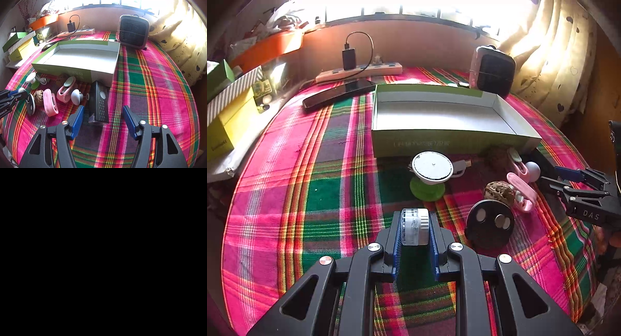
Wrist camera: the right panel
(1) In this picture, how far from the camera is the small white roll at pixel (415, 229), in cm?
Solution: about 10.0 cm
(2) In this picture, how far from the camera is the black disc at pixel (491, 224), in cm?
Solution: about 11.4 cm
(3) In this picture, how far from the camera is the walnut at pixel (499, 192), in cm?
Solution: about 12.5 cm
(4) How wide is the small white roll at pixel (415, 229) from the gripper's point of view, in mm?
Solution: about 19 mm
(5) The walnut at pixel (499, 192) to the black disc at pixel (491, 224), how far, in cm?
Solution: about 3.0 cm
